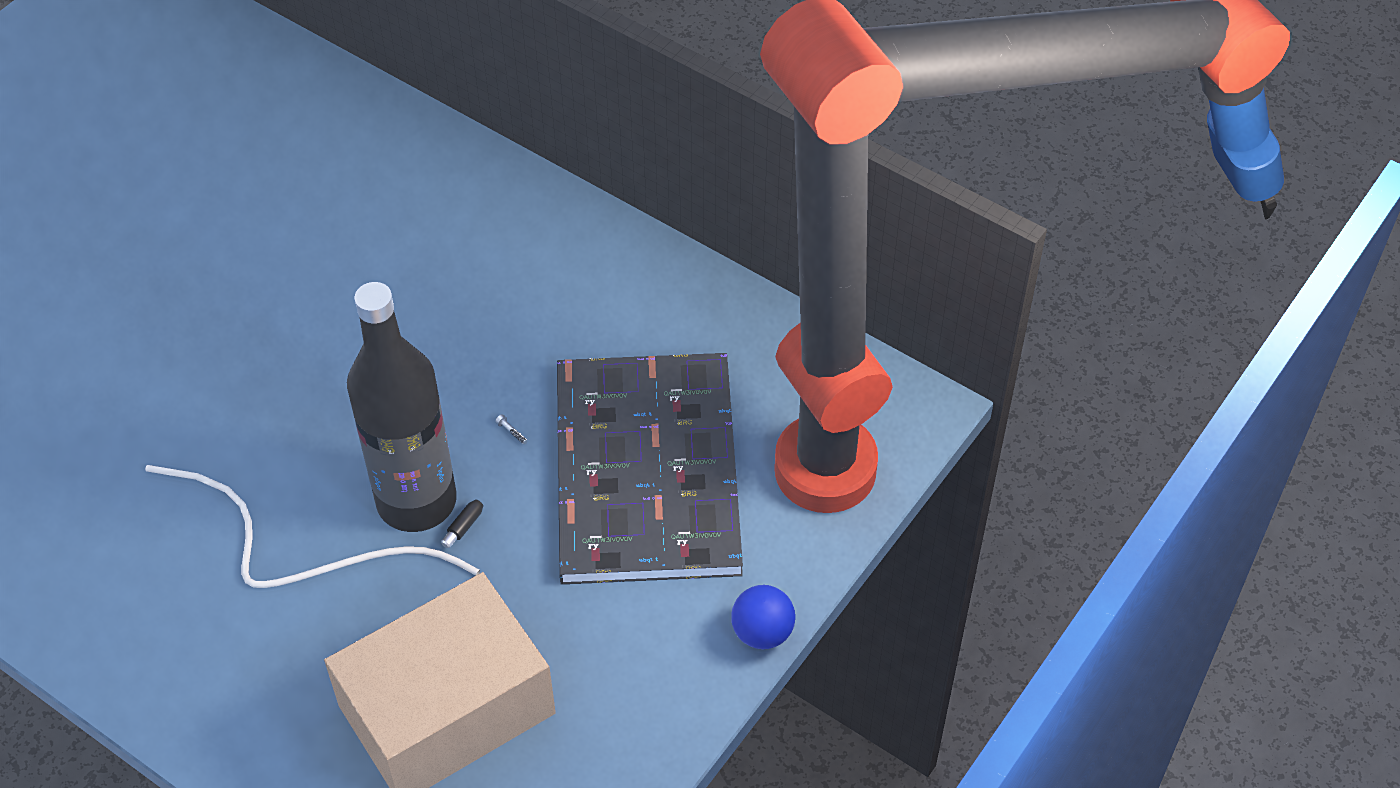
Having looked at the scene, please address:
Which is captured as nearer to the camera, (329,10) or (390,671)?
(390,671)

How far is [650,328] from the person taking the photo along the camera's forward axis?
79.16 inches

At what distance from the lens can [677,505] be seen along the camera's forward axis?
186.5 cm

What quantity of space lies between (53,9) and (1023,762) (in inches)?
61.11

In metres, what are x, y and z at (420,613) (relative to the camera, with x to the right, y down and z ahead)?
(-0.238, 0.187, 1.720)

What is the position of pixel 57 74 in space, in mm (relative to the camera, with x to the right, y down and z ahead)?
(-707, -352, 2222)

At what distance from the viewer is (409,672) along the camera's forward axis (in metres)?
1.687

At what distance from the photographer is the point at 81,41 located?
2253 millimetres

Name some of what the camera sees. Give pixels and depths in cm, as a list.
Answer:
- plug (462, 523): 185.8 cm
- book (646, 469): 188.9 cm

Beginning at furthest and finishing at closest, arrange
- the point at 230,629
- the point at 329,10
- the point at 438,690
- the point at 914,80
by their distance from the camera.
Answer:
the point at 329,10
the point at 230,629
the point at 438,690
the point at 914,80

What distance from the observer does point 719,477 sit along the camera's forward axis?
6.179ft

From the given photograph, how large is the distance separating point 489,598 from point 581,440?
23.3 centimetres

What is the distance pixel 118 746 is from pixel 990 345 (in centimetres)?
86.4

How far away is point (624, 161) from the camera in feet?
6.750

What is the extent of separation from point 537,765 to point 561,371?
40.8 cm

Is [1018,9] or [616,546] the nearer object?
[616,546]

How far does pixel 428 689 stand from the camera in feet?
5.504

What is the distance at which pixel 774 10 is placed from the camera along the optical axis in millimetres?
3459
